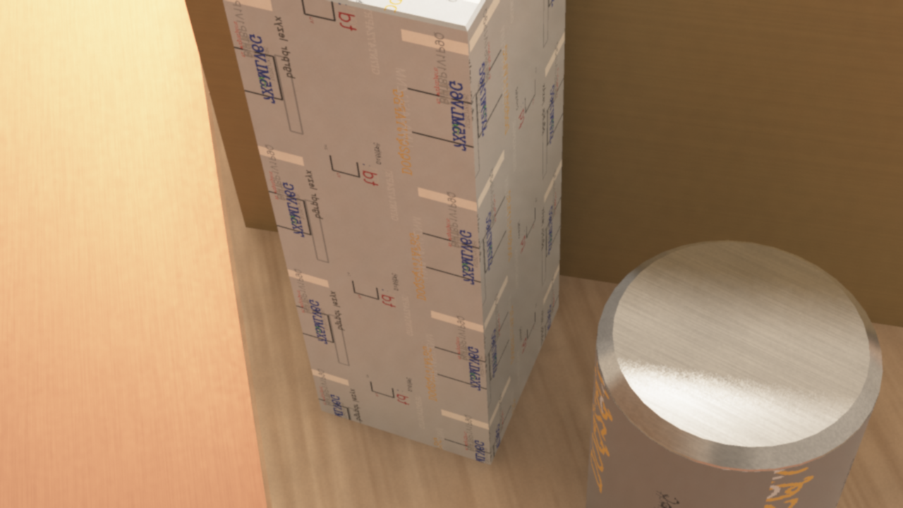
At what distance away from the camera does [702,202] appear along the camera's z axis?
436 mm

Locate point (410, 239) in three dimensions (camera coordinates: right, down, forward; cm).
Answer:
(-1.1, -0.4, 35.2)

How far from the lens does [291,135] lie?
338mm

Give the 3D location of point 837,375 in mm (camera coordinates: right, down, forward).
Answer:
(98, 31, 318)

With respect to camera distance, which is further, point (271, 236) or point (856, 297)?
point (271, 236)

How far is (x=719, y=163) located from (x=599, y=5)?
7.5 cm

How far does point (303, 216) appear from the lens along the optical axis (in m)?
0.363

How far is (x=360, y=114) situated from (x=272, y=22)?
3.2 centimetres

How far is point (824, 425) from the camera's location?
309mm

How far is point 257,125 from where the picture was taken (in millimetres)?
340

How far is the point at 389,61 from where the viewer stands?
30.2cm

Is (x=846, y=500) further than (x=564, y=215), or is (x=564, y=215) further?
(x=564, y=215)

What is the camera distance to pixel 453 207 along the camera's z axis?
33.4cm

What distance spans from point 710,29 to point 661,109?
0.037m

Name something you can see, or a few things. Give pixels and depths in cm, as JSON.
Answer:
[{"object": "can", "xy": [729, 382], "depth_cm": 31.9}]

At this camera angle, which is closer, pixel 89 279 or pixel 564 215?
pixel 564 215

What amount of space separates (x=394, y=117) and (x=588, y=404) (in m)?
0.170

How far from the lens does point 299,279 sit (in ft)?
1.278
